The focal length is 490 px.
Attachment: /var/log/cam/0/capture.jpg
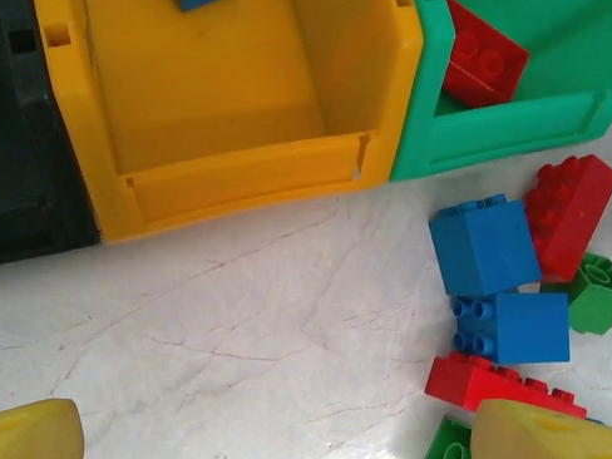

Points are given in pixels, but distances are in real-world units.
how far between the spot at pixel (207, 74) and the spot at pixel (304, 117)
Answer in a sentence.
The spot at pixel (304, 117) lies at a distance from the spot at pixel (207, 74) of about 4.9 centimetres.
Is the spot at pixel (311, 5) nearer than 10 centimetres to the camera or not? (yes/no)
No.
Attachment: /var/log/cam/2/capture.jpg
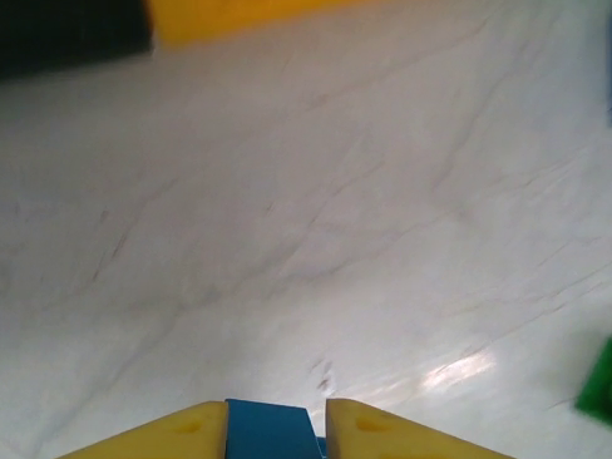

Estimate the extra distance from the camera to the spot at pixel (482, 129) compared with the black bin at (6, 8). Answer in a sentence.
From the viewpoint, the spot at pixel (482, 129) is farther than the black bin at (6, 8) by approximately 7.0 centimetres.
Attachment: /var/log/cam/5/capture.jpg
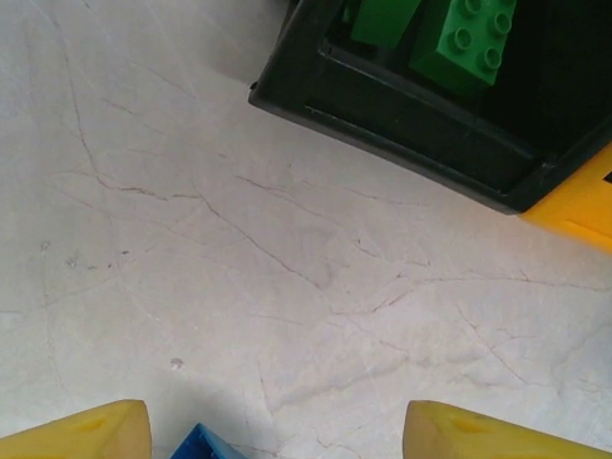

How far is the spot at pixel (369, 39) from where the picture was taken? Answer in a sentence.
The estimated depth of the spot at pixel (369, 39) from the camera is 20.0 centimetres.
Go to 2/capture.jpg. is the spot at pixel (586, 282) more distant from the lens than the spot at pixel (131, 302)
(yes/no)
Yes.
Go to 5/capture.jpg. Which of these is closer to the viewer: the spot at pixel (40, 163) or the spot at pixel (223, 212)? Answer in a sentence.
The spot at pixel (40, 163) and the spot at pixel (223, 212) differ in depth, and the closer of them is the spot at pixel (40, 163).
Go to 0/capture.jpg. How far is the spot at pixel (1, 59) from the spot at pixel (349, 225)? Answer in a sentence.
The spot at pixel (1, 59) and the spot at pixel (349, 225) are 17.2 centimetres apart.
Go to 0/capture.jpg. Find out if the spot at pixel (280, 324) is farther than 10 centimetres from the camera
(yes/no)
Yes.
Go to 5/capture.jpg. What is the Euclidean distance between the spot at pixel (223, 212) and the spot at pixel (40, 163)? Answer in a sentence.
In the real scene, the spot at pixel (223, 212) and the spot at pixel (40, 163) are separated by 6.4 centimetres, point to point.
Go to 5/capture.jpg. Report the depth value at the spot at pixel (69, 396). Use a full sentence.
The distance from the camera to the spot at pixel (69, 396) comes out to 15.7 centimetres.
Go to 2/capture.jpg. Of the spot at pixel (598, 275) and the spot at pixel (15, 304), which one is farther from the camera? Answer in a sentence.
Of the spot at pixel (15, 304) and the spot at pixel (598, 275), the camera is farther from the spot at pixel (598, 275).
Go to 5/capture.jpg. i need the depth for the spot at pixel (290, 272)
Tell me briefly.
The depth of the spot at pixel (290, 272) is 19.3 centimetres.
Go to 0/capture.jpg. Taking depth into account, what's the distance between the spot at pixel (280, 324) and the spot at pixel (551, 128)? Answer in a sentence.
The straight-line distance between the spot at pixel (280, 324) and the spot at pixel (551, 128) is 15.6 centimetres.
